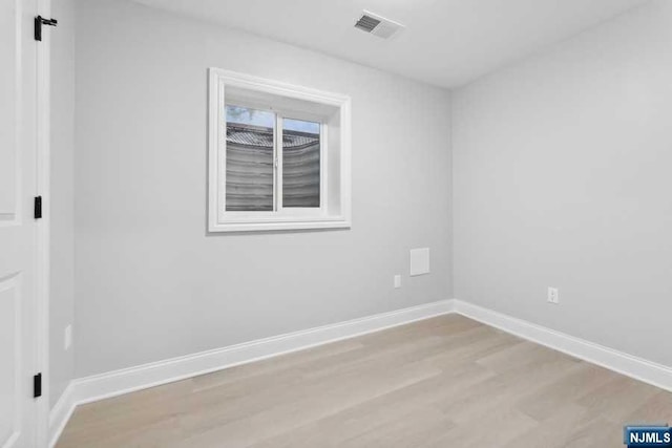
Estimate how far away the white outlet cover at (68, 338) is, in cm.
172.4
